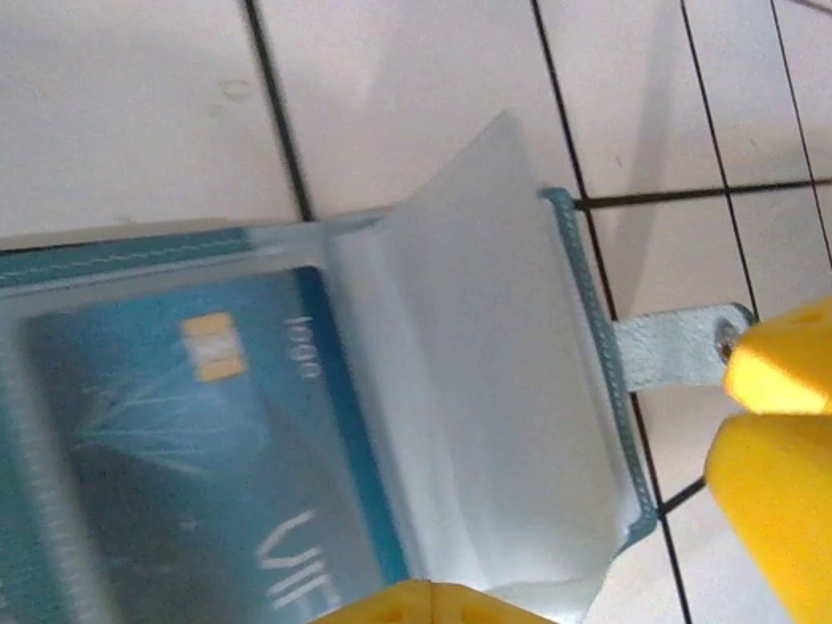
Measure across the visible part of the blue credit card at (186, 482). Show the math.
Physical span ≈ 5.1 cm
Opposite edges: (80, 513), (364, 431)
Apparent span = √((364 − 80)² + (513 − 431)²) = 296 px
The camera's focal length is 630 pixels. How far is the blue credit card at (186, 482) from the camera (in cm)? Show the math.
Depth = focal length × physical span / apparent span = 630 × 5.1 / 296 = 10.9 cm
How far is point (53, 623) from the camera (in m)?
0.09
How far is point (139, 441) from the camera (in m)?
0.10
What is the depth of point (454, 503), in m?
0.14
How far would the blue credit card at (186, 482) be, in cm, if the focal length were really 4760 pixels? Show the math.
Depth = focal length × physical span / apparent span = 4760 × 5.1 / 296 = 82.0 cm
